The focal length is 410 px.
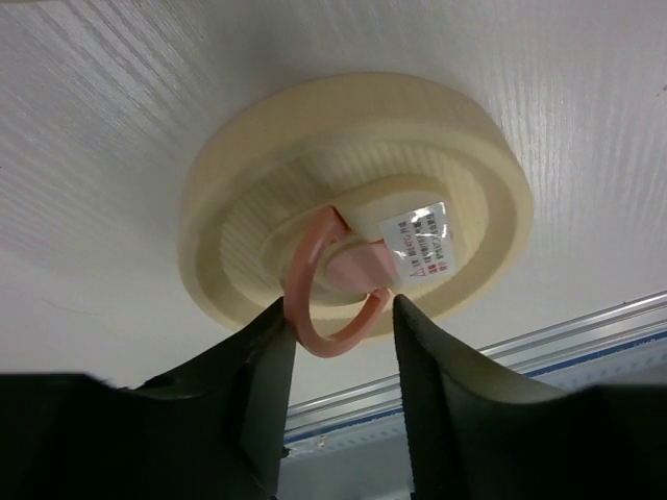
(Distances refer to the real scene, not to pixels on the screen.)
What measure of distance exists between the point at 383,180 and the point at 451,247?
1.46 inches

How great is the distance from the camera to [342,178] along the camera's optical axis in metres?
0.114

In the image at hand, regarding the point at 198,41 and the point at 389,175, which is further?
the point at 389,175

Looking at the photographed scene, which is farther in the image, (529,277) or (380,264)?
(529,277)

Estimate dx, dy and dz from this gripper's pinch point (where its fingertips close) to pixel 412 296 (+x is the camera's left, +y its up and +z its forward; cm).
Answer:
(-2.9, 0.1, 1.7)

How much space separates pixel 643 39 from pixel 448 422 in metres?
0.111

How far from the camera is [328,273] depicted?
0.445 ft

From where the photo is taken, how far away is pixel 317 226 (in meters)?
0.120

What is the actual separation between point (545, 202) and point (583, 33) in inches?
2.52

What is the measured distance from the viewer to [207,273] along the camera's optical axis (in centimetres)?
13.4

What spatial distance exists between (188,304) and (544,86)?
15.0 cm

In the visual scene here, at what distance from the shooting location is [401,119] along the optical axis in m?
0.096

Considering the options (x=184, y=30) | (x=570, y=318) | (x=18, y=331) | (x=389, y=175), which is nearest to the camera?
(x=184, y=30)

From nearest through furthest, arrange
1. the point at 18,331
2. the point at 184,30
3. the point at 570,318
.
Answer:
the point at 184,30 < the point at 18,331 < the point at 570,318

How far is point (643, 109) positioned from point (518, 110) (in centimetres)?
4.2

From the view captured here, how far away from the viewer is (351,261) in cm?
13.3

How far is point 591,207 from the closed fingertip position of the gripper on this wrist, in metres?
0.105

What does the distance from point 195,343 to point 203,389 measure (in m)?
0.144

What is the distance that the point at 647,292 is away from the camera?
8.93 inches

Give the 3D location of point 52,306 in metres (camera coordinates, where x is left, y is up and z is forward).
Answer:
(0.113, -0.022, 0.159)

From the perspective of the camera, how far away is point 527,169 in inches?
5.35

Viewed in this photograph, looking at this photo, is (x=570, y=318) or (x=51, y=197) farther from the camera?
(x=570, y=318)

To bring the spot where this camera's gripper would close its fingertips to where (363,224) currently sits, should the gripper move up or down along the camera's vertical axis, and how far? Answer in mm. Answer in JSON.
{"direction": "up", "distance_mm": 27}

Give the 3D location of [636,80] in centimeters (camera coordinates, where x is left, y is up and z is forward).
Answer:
(-8.5, 4.8, 11.4)

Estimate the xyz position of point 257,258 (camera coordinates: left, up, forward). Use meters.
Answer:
(0.027, -0.003, 0.138)

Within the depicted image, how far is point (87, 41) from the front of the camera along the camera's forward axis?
0.283ft

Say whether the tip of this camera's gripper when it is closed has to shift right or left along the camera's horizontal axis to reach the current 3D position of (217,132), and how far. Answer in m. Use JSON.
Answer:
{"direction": "left", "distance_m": 0.033}
